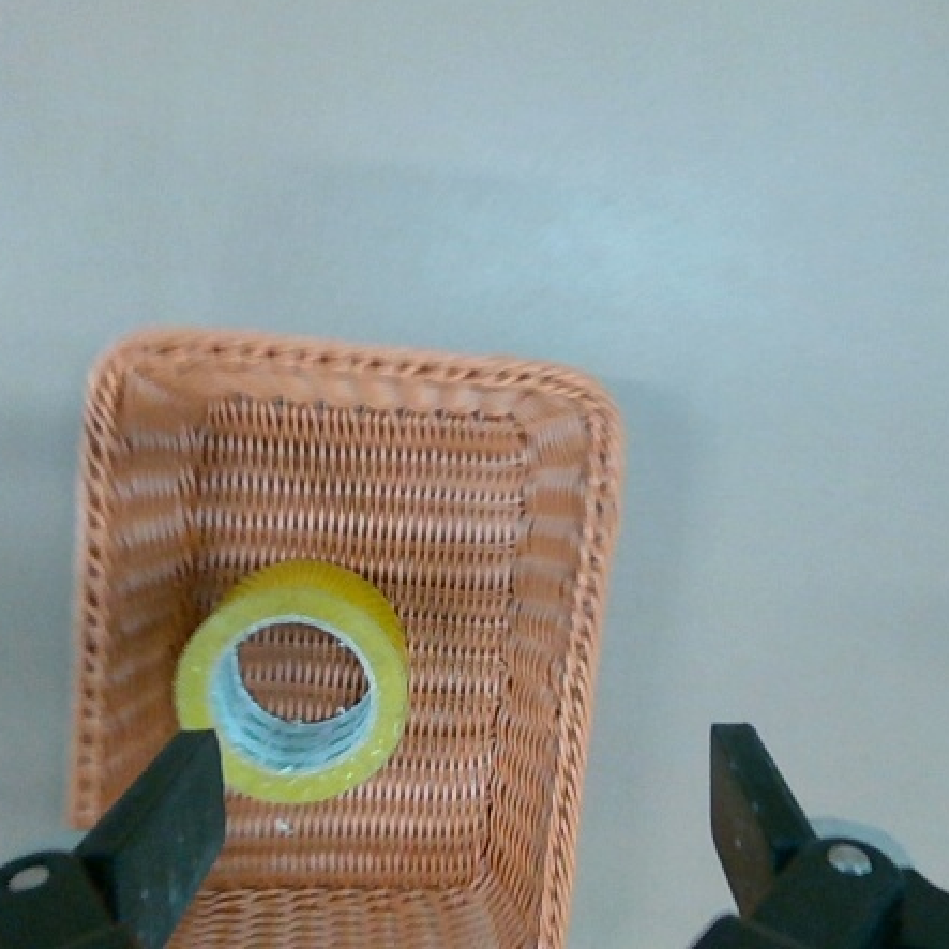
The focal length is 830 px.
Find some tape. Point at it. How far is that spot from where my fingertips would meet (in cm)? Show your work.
Where the fingertips would meet: pixel (466, 740), depth ≈ 16.4 cm
Tape: pixel (281, 761), depth ≈ 41.1 cm
Forward = object depth - fingertip depth = 41.1 - 16.4 = 24.7 cm
Right of the fingertips ≈ -10.8 cm
Down from the fingertips ≈ 10.1 cm
Distance = sqrt(forward^2 + right^2 + down^2) = sqrt(24.7^2 + (-10.8)^2 + 10.1^2) = 28.8 cm
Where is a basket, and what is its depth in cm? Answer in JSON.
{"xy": [457, 478], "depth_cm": 43.6}
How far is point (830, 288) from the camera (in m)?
0.445
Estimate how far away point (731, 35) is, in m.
0.424
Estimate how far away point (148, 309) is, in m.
0.417
